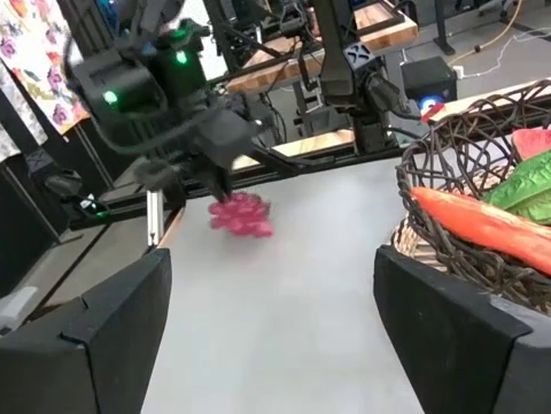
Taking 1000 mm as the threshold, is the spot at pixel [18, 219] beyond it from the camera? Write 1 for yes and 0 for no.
1
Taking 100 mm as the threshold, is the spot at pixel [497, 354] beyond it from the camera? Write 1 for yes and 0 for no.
0
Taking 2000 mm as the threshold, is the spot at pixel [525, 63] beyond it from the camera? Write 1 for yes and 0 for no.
1
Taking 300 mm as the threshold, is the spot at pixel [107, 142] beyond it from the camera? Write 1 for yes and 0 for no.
1
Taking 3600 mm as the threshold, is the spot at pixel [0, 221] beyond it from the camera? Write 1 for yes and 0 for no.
0
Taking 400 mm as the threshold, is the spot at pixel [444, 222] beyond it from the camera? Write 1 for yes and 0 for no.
0
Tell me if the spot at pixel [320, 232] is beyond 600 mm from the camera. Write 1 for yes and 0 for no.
0
